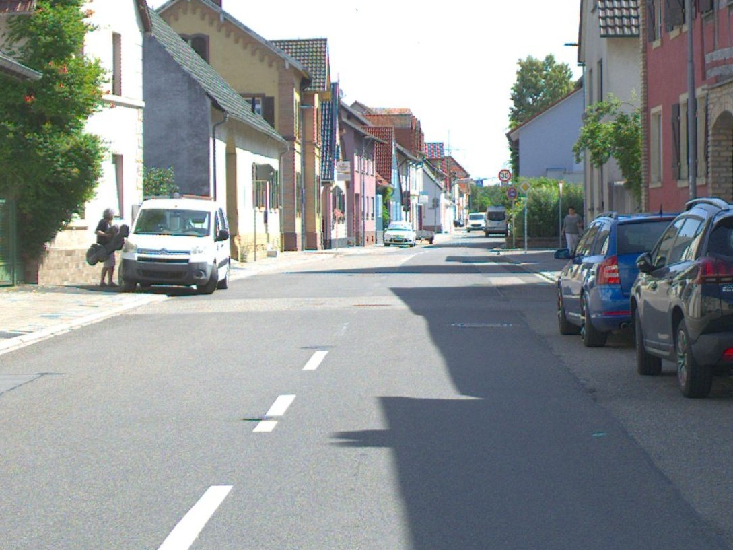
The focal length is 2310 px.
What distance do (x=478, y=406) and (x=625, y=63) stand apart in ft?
138

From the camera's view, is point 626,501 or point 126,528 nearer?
point 126,528

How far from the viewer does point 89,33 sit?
4398 centimetres

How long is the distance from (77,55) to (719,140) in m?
12.5

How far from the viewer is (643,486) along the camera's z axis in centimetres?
1266

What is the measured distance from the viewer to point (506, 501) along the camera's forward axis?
12158 millimetres

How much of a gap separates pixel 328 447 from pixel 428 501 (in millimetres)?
2605

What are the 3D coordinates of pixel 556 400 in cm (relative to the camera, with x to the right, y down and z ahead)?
(151, 99, 1830)

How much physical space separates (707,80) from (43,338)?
1745 cm

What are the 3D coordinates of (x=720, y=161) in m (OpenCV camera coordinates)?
(6.15, -1.95, 39.95)

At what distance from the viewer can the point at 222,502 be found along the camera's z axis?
11.9 meters

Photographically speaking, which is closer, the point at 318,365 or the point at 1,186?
the point at 318,365

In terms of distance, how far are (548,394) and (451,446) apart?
14.6ft

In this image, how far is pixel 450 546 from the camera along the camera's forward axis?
10.5m

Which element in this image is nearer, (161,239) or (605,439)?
(605,439)

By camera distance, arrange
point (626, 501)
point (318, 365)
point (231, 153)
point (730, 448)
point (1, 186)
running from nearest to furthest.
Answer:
point (626, 501) → point (730, 448) → point (318, 365) → point (1, 186) → point (231, 153)

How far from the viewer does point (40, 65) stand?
38055 millimetres

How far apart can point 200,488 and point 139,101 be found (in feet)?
127

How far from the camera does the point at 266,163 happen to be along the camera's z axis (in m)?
77.6

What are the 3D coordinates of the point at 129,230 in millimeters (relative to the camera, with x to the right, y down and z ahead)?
(-4633, -864, 45197)

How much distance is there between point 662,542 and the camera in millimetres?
10681

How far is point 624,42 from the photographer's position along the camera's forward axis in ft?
193

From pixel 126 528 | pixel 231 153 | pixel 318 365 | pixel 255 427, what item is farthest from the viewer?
pixel 231 153
